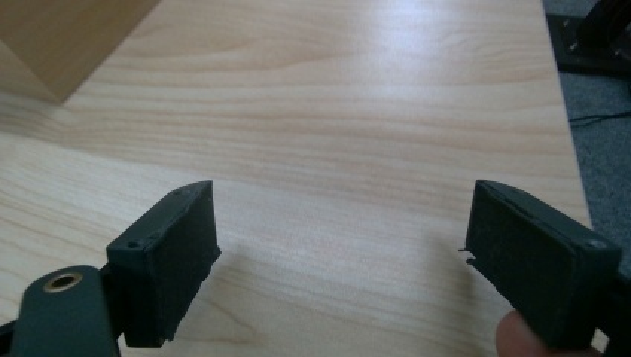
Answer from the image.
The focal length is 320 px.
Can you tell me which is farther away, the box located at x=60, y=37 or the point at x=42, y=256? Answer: The box located at x=60, y=37
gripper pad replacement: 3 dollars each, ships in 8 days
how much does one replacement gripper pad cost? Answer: 3 dollars
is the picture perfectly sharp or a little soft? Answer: it's a little soft and grainy.
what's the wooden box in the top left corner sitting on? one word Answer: table
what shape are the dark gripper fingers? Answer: they're chunky and blocky with flat, angled faces.
